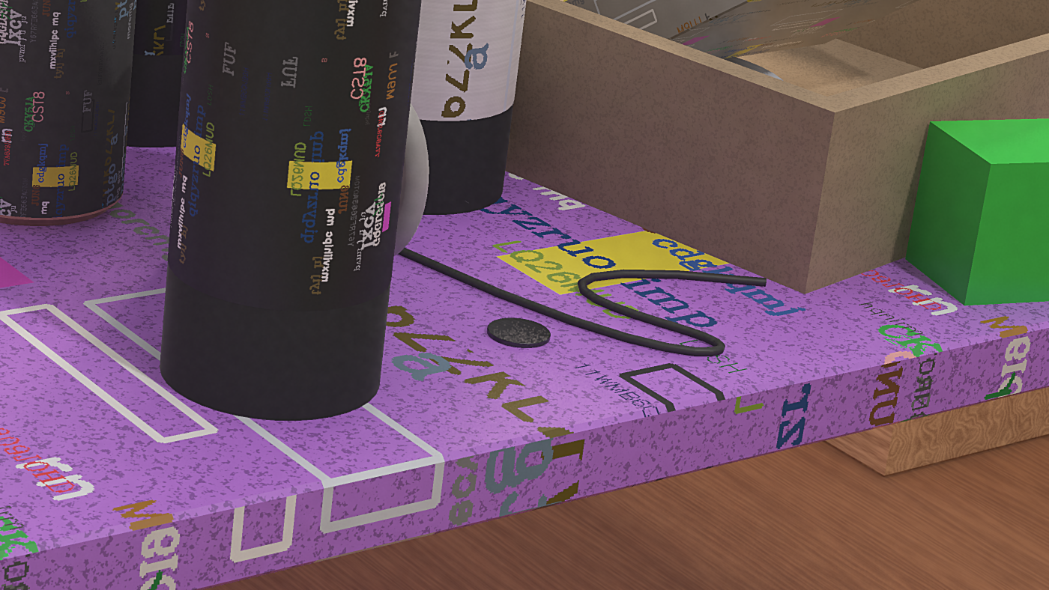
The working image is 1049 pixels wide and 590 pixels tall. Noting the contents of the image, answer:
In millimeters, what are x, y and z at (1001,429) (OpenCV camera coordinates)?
(417, 118, 2570)

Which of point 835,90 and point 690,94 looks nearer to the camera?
point 690,94

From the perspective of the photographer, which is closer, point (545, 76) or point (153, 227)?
point (153, 227)

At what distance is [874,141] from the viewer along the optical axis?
1.142m

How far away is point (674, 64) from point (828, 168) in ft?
0.261

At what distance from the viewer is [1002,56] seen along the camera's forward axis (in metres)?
1.208

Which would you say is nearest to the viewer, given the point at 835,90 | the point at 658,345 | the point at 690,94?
the point at 658,345

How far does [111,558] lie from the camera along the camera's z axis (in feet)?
2.945

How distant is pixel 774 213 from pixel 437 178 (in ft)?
0.442

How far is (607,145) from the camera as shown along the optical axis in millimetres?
1191

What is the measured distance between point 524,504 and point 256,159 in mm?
154

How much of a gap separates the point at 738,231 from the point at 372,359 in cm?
21.6

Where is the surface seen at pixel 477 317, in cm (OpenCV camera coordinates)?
(-1.7, 0.8, 108.2)

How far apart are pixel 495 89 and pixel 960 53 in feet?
1.088

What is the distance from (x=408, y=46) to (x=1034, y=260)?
0.318m

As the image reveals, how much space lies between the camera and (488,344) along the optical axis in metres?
1.059

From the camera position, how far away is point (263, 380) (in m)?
0.973

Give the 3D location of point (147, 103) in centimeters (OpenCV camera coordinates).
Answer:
(-15.4, -7.8, 119.9)

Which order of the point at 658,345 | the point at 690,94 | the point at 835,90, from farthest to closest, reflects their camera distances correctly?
1. the point at 835,90
2. the point at 690,94
3. the point at 658,345

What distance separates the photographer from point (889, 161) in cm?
115.7

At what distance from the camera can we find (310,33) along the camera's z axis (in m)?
0.928

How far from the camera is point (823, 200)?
3.701 ft

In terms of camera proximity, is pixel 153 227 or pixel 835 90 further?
pixel 835 90
